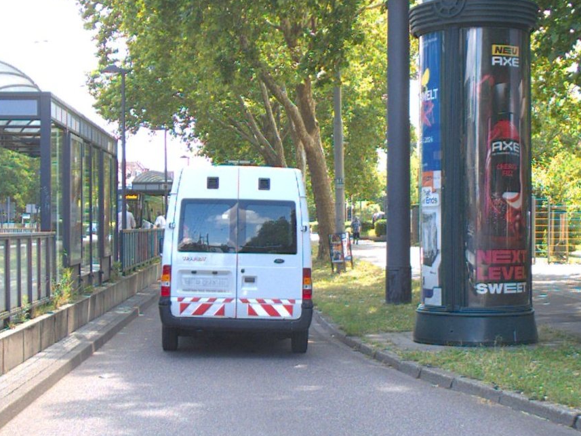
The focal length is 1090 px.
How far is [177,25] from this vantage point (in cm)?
2574

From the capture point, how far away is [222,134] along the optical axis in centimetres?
7453

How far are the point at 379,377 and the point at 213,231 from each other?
14.5 ft

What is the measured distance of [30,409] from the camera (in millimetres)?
9306

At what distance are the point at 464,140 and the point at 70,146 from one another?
5.70 metres

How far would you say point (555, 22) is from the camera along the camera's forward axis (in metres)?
18.2

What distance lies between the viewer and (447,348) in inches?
556

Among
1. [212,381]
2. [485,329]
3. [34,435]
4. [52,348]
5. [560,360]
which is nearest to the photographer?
[34,435]

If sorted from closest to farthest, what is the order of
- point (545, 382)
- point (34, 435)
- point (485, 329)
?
point (34, 435)
point (545, 382)
point (485, 329)

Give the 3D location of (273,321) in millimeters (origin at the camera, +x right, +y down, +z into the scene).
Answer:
(-204, 1176, 13114)

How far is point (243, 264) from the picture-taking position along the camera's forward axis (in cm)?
1308

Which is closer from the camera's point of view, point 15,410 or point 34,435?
point 34,435

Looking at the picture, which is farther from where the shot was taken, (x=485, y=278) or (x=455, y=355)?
(x=485, y=278)

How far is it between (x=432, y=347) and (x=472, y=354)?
1.77 m

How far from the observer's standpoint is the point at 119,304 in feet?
67.8

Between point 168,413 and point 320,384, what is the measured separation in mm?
2387

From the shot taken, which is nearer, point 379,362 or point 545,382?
point 545,382

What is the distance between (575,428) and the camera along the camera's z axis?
8652mm

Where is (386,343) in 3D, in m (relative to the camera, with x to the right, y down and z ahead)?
(1.29, 1.62, 14.86)

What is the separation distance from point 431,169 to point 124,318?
238 inches

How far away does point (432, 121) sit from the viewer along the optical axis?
14649mm

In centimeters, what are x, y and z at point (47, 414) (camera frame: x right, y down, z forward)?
(-203, 157, 909)

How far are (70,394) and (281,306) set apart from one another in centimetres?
345
